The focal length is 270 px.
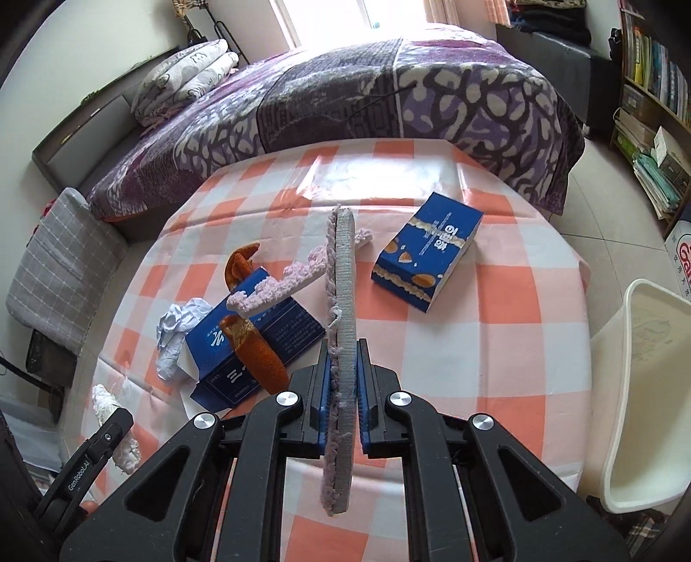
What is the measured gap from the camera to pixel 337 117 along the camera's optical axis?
37.4cm

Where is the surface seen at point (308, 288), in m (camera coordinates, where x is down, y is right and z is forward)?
(0.006, -0.034, 0.241)

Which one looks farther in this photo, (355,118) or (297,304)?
(355,118)

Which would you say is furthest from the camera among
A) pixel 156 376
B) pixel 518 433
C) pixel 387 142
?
pixel 387 142

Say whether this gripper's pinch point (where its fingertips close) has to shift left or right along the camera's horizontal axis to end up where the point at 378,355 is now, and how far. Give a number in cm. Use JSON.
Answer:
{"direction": "right", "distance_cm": 2.4}

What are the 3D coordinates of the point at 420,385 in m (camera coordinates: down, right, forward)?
(0.072, 0.052, 0.172)

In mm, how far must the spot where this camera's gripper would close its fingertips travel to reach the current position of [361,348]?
26

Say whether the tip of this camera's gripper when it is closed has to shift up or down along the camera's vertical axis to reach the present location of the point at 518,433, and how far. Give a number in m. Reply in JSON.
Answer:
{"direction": "down", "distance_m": 0.066}

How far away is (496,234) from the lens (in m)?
0.222

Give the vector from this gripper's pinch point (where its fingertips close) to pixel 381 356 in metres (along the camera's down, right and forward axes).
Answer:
(0.018, 0.025, 0.063)

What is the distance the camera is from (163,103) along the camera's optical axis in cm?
103.3

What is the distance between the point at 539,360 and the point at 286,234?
10.45 inches

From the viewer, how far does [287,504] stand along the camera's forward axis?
0.143 metres

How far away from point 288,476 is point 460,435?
155 millimetres

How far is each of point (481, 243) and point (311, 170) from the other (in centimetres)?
24.0

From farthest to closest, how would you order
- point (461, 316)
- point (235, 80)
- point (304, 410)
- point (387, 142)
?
point (235, 80), point (387, 142), point (461, 316), point (304, 410)

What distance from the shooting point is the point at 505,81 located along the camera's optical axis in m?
0.258

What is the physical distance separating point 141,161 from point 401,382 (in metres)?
0.924

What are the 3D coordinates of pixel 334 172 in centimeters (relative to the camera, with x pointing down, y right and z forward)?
(-14.3, -1.5, 32.5)

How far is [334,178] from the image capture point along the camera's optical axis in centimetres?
31.5

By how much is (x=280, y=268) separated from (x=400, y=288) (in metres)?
0.123

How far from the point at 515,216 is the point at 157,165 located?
80.5 centimetres

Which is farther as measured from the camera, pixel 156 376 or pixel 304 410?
pixel 156 376

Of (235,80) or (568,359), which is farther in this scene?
(235,80)

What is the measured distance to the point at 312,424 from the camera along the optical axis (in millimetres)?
70

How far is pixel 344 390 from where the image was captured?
0.095 metres

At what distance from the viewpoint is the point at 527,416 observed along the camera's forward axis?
0.442 ft
